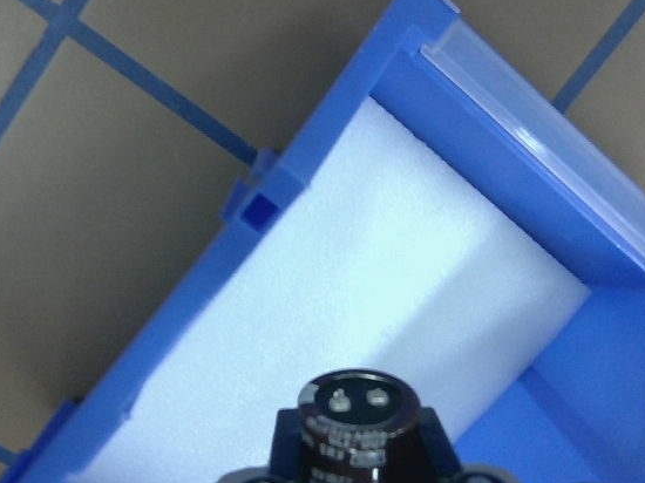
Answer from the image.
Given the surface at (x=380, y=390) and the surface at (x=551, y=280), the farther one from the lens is the surface at (x=551, y=280).
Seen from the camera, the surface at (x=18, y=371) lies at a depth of 323 millimetres.
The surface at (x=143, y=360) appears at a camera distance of 208 millimetres.
